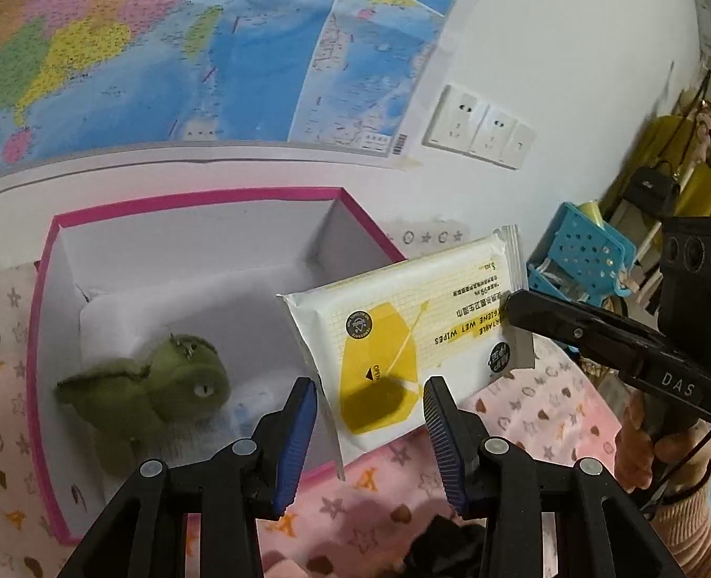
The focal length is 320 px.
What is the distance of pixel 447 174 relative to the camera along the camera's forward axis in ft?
1.449

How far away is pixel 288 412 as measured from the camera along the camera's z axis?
0.304 feet

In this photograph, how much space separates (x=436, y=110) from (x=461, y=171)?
126 millimetres

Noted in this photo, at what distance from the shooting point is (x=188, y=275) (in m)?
0.309

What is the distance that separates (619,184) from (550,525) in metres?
1.143

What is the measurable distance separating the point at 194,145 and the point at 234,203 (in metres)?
0.068

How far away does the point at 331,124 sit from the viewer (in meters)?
0.304

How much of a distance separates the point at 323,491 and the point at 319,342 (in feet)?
0.565

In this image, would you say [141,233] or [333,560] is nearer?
[333,560]

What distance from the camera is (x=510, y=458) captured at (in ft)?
0.213

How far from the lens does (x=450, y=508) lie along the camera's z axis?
0.225 m

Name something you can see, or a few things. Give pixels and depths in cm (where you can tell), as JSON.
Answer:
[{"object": "pink box", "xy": [43, 353]}, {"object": "blue basket", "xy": [586, 253], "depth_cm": 68.6}, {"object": "green plush dinosaur", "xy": [154, 390], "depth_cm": 17.4}]

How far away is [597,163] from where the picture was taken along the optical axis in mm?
664

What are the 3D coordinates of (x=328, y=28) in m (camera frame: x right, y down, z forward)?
(-0.028, -0.235, 0.223)

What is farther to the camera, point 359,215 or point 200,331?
point 359,215

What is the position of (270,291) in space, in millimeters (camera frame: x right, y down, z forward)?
(-91, 2, 341)

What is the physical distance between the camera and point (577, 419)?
1.112 ft

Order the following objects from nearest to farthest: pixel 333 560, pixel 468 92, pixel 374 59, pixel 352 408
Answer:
pixel 352 408 < pixel 333 560 < pixel 374 59 < pixel 468 92
